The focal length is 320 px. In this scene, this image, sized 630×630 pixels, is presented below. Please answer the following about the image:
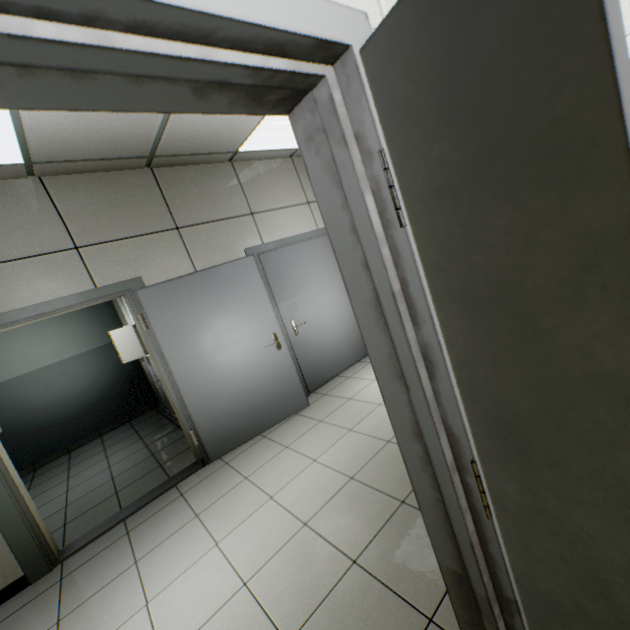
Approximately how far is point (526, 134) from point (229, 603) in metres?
2.55

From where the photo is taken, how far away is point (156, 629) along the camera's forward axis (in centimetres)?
186

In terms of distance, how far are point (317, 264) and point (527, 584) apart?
13.9 ft

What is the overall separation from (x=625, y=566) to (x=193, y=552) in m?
2.64

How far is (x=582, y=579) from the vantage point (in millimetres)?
679

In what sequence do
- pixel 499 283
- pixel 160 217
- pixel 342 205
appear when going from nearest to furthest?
pixel 499 283 → pixel 342 205 → pixel 160 217

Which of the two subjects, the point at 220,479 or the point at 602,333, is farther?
the point at 220,479

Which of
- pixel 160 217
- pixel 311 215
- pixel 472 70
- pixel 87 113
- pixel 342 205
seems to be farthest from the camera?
pixel 311 215

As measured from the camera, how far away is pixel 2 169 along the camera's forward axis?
2.61 metres

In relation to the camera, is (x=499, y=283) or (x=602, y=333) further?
(x=499, y=283)

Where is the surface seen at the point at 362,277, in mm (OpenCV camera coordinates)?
(130, -103, 856)

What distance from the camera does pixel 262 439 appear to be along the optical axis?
3.68 m

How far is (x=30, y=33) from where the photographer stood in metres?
0.39

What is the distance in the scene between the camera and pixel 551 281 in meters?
0.52

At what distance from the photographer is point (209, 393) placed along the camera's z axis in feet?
11.5

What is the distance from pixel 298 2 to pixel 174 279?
317cm

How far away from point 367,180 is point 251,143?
3.56m

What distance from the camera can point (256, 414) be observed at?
147 inches

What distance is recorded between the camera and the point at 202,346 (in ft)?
11.4

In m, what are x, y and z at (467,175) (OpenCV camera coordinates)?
(0.27, -0.25, 0.57)

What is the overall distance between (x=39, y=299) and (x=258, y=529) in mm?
2726

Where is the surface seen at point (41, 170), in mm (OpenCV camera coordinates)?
(-2442, -1289, 2816)

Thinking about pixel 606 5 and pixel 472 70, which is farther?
pixel 472 70
